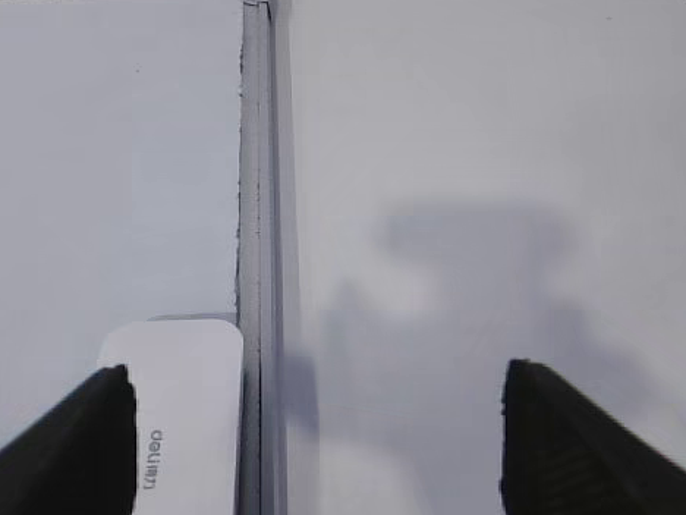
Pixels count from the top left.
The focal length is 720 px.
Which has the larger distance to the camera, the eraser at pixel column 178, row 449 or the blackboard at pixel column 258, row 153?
I'd go with the blackboard.
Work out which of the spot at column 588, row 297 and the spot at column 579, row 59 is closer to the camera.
I'd say the spot at column 588, row 297.
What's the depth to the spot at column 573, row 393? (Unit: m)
Estimated at 0.11 m.
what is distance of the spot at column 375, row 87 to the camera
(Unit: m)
Close to 0.45 m.
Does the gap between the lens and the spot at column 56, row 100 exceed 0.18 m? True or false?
True.
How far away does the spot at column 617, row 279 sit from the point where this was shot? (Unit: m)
Maybe 0.36 m.
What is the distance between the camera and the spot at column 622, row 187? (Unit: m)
Around 0.40 m.
